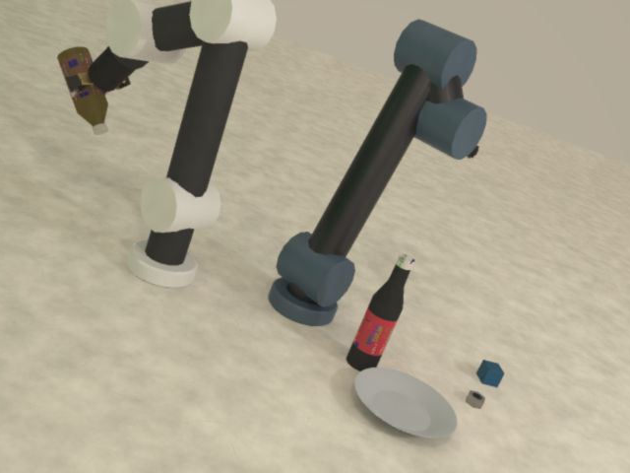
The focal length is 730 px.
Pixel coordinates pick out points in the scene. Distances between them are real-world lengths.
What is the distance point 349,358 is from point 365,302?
301 millimetres

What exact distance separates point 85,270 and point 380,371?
57.0 centimetres

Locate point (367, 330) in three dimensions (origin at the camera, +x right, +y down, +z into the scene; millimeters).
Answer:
(96, 171, 1331)

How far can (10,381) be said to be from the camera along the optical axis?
99.8 cm

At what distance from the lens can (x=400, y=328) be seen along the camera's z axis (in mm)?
1585

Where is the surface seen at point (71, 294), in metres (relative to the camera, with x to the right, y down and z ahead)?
(-0.414, 0.098, 1.251)

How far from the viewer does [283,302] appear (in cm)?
143.9

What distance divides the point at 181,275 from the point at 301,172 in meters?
1.084

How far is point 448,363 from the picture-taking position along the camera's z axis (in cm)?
151.5

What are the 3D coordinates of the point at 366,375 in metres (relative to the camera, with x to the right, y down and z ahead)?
(0.093, 0.250, 1.308)

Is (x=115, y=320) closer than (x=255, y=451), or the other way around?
(x=255, y=451)

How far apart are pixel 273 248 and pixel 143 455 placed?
2.738 ft

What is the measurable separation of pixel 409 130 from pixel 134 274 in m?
0.590

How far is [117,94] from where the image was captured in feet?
8.178

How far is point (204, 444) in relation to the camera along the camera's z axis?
101.8cm

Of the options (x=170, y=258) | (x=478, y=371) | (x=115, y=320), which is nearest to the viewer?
(x=115, y=320)

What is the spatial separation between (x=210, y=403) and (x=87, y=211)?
0.643 m

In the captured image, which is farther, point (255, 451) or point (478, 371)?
point (478, 371)

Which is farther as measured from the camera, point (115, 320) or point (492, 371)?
point (492, 371)

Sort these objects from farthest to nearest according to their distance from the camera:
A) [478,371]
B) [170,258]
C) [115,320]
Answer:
[478,371] > [170,258] > [115,320]

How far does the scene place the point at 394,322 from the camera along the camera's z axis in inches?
52.23

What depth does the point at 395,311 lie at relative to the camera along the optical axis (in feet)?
4.307

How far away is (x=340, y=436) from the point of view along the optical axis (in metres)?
1.148
